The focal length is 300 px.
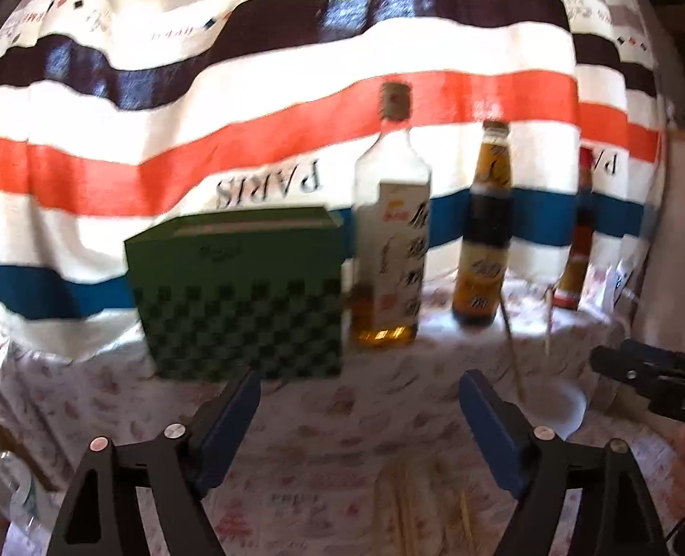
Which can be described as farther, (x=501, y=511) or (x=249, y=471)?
(x=249, y=471)

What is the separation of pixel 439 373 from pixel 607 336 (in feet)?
1.051

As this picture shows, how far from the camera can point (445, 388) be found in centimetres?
29.8

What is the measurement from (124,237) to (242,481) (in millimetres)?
296

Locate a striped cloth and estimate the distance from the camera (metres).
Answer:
(272, 115), 0.262 metres

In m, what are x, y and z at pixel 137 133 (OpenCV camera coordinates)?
(-0.224, -0.160, 0.237)

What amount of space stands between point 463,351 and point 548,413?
0.478 feet

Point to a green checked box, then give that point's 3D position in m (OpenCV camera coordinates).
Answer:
[243, 297], at (-0.073, 0.014, 0.209)

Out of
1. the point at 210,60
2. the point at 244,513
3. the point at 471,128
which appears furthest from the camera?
the point at 471,128

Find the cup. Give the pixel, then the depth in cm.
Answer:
(559, 406), 26.1 cm

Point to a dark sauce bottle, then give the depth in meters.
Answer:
[486, 230], 0.292 meters

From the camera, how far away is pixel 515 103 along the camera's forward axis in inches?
9.77

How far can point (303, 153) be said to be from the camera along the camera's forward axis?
0.289 m

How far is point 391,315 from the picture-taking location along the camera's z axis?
277 millimetres

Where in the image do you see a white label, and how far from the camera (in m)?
[390, 254], 0.255 m

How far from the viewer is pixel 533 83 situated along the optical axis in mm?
218

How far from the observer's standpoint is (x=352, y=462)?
0.302m

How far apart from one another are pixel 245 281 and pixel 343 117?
190 millimetres

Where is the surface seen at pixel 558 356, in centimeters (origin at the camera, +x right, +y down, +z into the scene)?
(30.1, 10.7, 32.2)

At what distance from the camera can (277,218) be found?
12.21 inches

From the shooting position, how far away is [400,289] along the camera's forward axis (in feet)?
0.887
